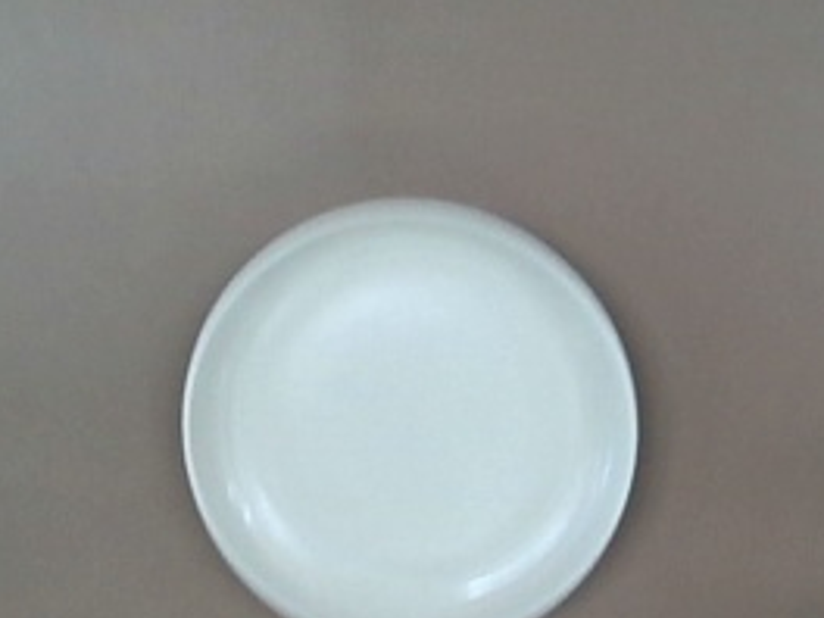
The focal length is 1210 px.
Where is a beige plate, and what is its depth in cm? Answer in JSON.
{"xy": [410, 429], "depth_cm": 54.7}
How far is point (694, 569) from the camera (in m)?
0.562
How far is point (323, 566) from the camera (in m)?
0.557
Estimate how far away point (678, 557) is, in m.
0.560
